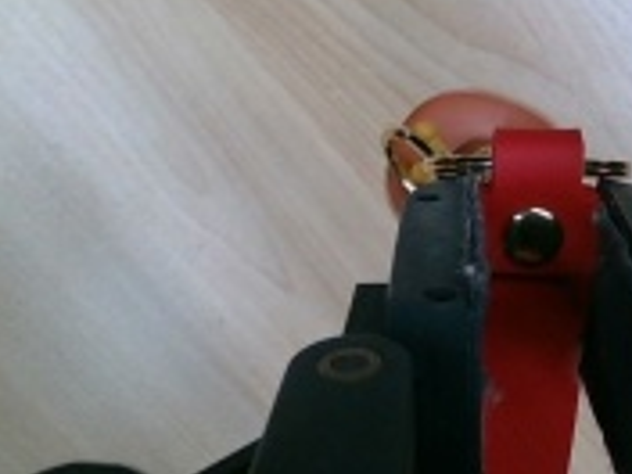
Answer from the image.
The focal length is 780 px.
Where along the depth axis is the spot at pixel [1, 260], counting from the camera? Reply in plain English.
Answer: That's 32 cm.
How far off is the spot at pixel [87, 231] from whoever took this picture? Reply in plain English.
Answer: It's about 31 cm away.
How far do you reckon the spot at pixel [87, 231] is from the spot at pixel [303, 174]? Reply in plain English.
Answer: Estimated: 8 cm.
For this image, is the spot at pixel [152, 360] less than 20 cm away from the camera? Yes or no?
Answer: no
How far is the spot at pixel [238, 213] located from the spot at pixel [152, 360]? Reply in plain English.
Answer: Looks like 7 cm.
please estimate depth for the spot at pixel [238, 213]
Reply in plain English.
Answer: Around 31 cm.
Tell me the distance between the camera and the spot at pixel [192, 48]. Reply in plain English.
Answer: Looks like 30 cm.
